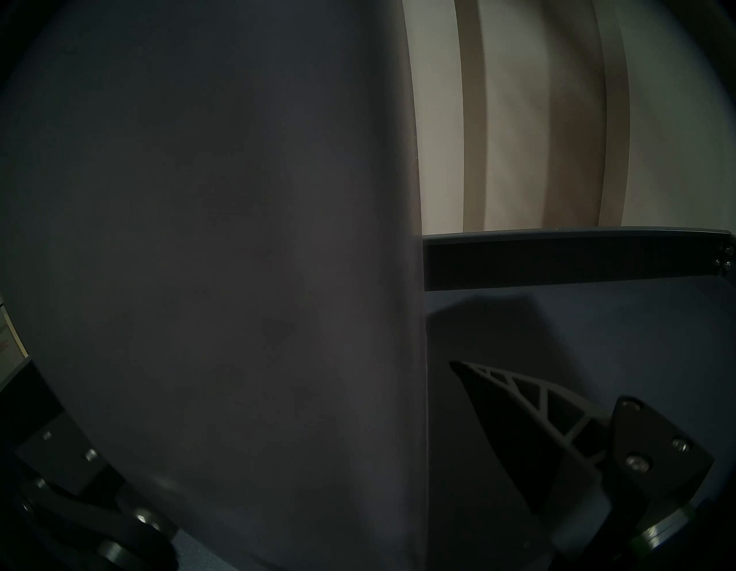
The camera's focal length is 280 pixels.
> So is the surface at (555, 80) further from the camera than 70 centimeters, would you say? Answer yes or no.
Yes.
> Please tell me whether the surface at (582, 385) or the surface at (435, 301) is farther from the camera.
The surface at (435, 301).
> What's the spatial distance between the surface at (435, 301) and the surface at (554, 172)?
Roughly 143.5 centimeters.
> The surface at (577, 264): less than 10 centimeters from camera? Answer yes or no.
No.
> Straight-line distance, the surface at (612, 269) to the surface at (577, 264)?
Roughly 4.1 centimeters.
